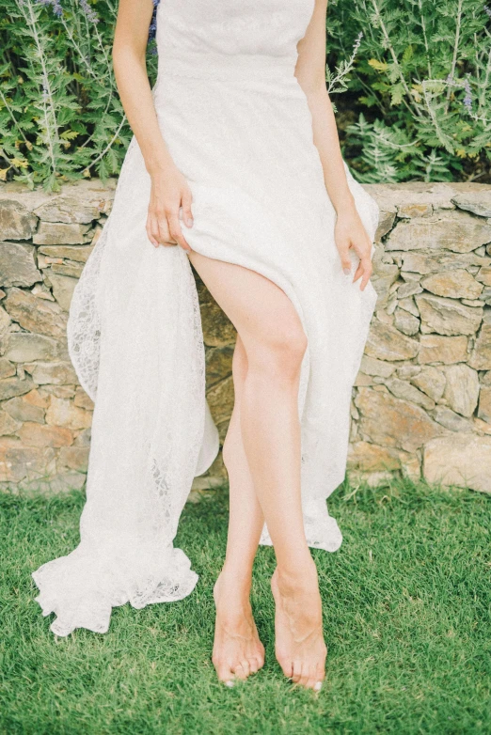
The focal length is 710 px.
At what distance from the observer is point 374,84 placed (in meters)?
2.62

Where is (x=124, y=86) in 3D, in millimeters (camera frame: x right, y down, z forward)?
(-308, -715, 1820)

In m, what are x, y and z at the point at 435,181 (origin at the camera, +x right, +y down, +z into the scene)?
(0.70, -0.68, 2.61)

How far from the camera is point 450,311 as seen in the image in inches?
96.0

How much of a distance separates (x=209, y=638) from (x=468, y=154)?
1.91 meters

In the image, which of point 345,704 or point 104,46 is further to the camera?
point 104,46

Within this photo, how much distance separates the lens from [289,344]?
66.6 inches

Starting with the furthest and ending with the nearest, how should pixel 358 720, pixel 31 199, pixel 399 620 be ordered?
pixel 31 199, pixel 399 620, pixel 358 720

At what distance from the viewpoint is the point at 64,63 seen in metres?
2.71

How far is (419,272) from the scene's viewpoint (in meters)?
2.41

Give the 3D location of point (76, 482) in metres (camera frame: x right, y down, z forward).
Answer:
(-0.62, 0.42, 2.61)

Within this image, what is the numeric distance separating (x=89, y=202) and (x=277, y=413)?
1.07 m

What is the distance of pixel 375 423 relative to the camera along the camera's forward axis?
2.58 m

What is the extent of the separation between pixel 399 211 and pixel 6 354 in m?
1.41

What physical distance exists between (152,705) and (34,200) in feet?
5.11

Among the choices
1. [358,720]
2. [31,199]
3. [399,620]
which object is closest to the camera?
[358,720]

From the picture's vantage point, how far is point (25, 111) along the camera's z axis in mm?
2430

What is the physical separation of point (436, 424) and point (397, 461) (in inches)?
7.9

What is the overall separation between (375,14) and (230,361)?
1.28 m

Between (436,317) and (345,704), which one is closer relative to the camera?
(345,704)

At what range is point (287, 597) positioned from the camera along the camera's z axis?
1746mm

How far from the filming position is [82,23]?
7.95 feet
